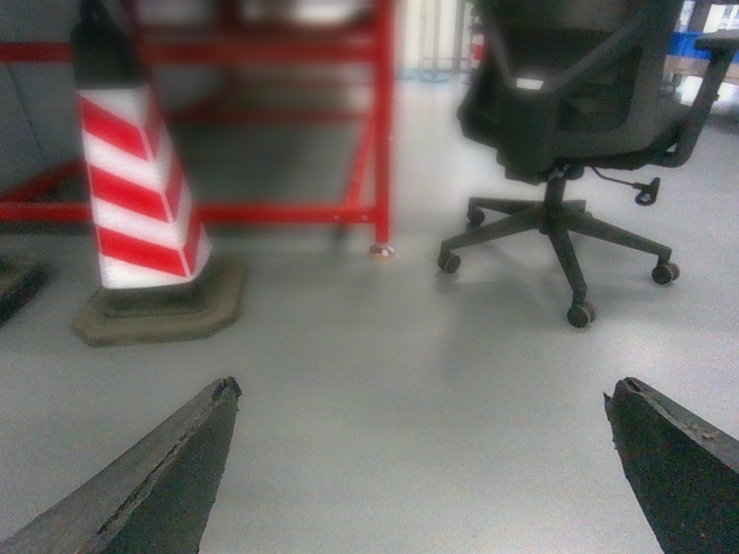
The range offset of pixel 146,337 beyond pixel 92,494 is 37.8 inches.
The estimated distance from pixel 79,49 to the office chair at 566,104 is 38.5 inches.
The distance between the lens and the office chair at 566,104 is 39.5 inches.
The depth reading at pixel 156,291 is 41.6 inches.
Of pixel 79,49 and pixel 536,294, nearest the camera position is pixel 79,49.
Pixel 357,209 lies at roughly 52.2 inches from the camera.
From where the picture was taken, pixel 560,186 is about 49.5 inches away.
